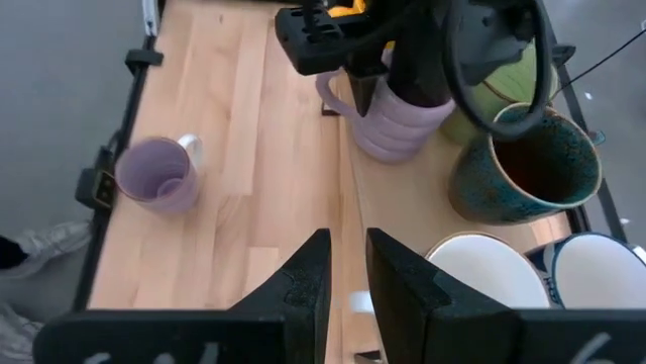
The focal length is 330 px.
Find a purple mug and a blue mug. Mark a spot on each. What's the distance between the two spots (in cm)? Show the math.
Purple mug: pixel (157, 165), depth ≈ 44.8 cm
Blue mug: pixel (590, 267), depth ≈ 24.7 cm
Offset across the image ≈ 44.1 cm
Depth offset = 44.8 - 24.7 = 20.1 cm
Total distance = √(offset across the image² + depth offset²) = √(44.1² + 20.1²) = 48.5 cm
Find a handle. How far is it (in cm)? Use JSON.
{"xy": [189, 141], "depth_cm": 43.1}
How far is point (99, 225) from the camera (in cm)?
45.8
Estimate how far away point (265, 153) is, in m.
0.531
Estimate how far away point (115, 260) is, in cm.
44.4
